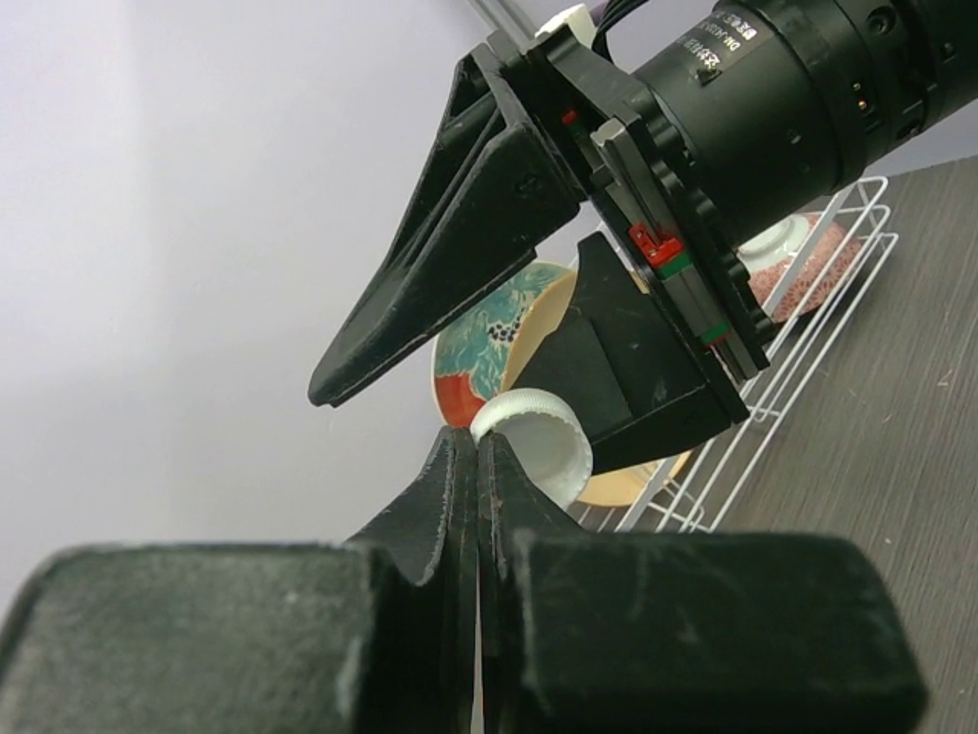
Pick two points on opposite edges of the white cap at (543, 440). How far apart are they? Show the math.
Real span: about 3.1 cm
Edges: (491, 399), (589, 475)
Span in the image = sqrt((589 - 491)^2 + (475 - 399)^2) = 124 px
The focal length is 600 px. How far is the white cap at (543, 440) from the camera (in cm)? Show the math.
Depth = focal length * real span / span in the image = 600 * 3.1 / 124 = 15.0 cm
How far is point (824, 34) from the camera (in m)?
0.135
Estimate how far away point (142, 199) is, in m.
0.560
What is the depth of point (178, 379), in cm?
57.5
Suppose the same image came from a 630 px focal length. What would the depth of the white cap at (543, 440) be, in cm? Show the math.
Depth = focal length * real span / span in the image = 630 * 3.1 / 124 = 15.8 cm
